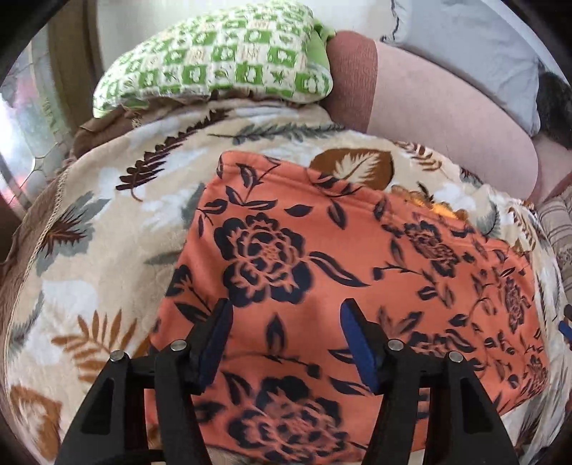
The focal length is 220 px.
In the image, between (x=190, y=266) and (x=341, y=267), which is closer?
(x=190, y=266)

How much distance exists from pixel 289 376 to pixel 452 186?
395mm

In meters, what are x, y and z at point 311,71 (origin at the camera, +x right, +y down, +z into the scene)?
(0.043, -0.282, 0.271)

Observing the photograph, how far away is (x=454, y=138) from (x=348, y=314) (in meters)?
0.500

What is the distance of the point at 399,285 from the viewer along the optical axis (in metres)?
0.161

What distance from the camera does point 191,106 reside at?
10.72 inches

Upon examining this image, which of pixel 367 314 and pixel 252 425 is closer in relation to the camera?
pixel 252 425

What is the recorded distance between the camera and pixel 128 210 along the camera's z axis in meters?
0.206

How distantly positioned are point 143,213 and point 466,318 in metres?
0.347

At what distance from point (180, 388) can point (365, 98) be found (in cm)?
48.1

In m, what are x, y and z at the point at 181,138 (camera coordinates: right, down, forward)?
(-0.154, -0.159, 0.271)

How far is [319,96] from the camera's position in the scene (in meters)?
0.294

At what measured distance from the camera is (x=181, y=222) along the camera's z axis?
20.1 centimetres

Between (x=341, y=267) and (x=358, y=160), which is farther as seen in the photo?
(x=358, y=160)

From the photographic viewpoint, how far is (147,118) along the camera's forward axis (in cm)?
25.5

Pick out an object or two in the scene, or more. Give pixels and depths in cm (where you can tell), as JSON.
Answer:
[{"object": "pink bolster", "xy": [440, 107], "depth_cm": 31.2}, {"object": "striped cushion", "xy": [558, 229]}, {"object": "grey pillow", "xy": [476, 47]}, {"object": "beige leaf-print blanket", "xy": [107, 222], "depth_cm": 19.5}]

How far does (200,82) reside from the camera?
26.5cm

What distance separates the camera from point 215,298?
0.448 feet
